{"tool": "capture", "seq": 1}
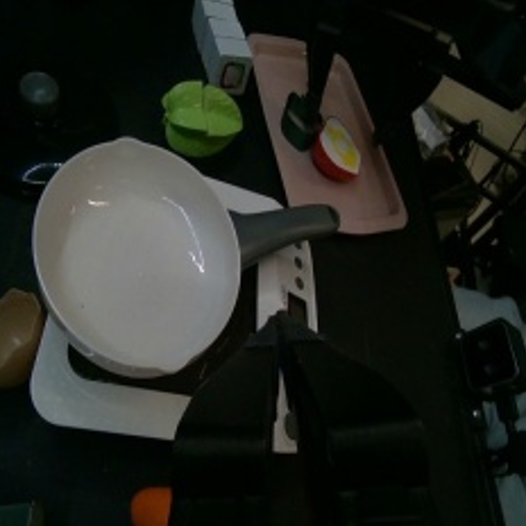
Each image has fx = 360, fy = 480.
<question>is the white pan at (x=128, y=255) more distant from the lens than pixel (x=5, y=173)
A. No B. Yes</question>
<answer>A. No</answer>
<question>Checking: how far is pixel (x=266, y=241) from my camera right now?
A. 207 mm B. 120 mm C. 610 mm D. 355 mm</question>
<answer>A. 207 mm</answer>
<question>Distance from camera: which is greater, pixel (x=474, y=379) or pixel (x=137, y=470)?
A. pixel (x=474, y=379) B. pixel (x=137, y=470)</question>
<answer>A. pixel (x=474, y=379)</answer>
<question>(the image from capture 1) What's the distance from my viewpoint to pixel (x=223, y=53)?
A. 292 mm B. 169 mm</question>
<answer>A. 292 mm</answer>
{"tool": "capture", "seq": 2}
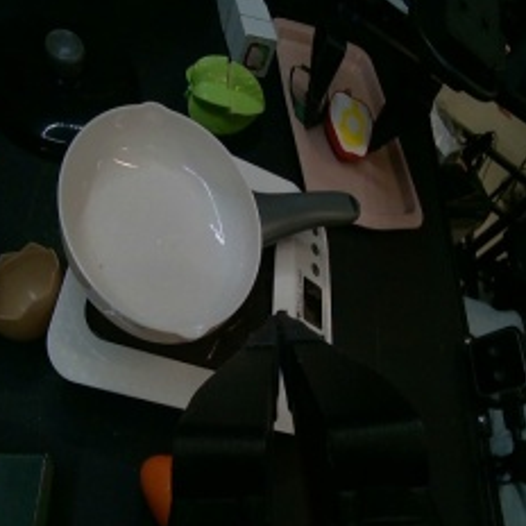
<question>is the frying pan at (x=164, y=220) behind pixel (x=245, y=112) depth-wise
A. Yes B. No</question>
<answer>B. No</answer>
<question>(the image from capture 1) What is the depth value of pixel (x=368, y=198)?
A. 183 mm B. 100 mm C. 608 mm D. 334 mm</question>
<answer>D. 334 mm</answer>
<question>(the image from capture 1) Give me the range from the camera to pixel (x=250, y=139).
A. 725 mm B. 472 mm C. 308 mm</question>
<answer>C. 308 mm</answer>
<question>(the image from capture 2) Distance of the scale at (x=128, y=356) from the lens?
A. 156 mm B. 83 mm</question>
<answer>A. 156 mm</answer>
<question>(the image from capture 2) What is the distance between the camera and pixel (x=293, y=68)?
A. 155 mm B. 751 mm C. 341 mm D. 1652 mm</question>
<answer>C. 341 mm</answer>
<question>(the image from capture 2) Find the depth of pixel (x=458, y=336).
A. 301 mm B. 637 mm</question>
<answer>A. 301 mm</answer>
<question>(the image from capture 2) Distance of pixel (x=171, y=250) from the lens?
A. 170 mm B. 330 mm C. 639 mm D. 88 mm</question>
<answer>A. 170 mm</answer>
